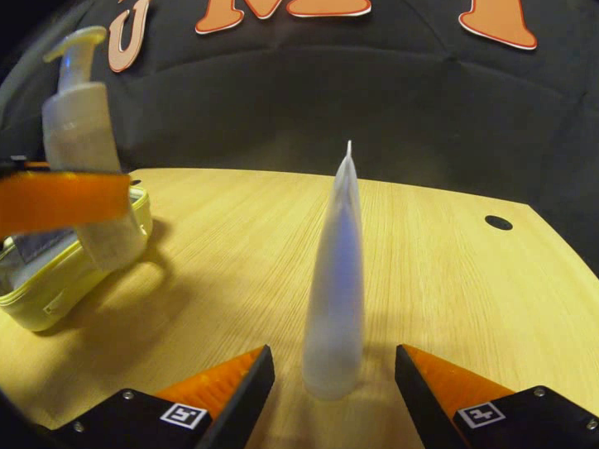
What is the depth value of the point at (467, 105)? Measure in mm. 376 mm
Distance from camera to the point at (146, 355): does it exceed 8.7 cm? yep
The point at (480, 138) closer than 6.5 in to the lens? nope
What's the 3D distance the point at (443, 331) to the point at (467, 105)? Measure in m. 0.444 m
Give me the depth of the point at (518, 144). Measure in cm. 38.0 cm
